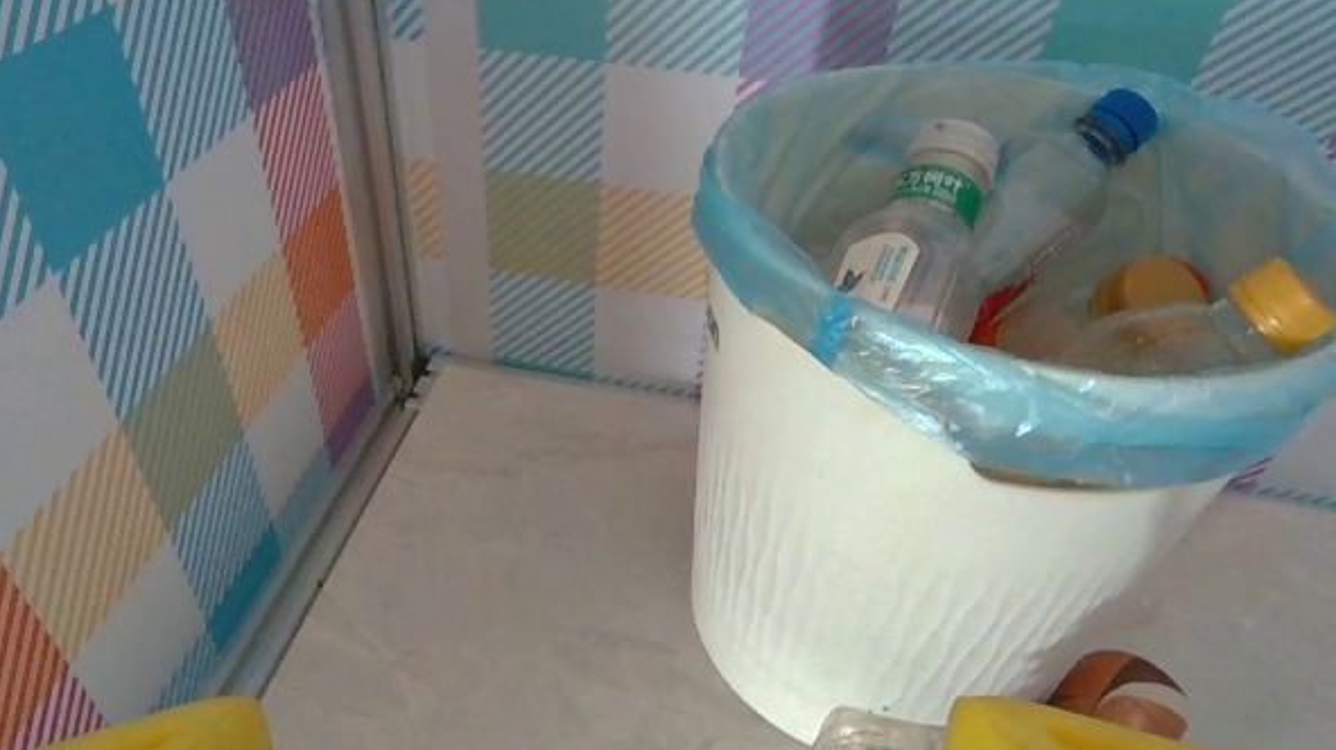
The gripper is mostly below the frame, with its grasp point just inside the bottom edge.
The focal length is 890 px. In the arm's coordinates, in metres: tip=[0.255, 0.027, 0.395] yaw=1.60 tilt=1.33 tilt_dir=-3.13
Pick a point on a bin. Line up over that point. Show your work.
Bin: pixel (882, 541)
Spot straight below the gripper: below the image
Offset right in the image ≈ 0.124 m
Offset up in the image ≈ 0.191 m
Image right, in the arm's axes = (cos(yaw), sin(yaw)) = (cos(1.60), sin(1.60)) = (-0.029, 1.000)
Image up, in the arm's axes = (-sin(yaw), cos(yaw)) = (-1.000, -0.029)
Move = offset right × image right + offset up × image up = 0.124 × (-0.029, 1.000) + 0.191 × (-1.000, -0.029) = (-0.195, 0.118) m
New position = tip + move = (0.255, 0.027) + (-0.195, 0.118) = (0.060, 0.145) m
Length of the move = √((-0.195)² + 0.118²) = 0.228 m
Lined up to begin with (within 0.02 m)? 0.228 ≥ 0.02, so no
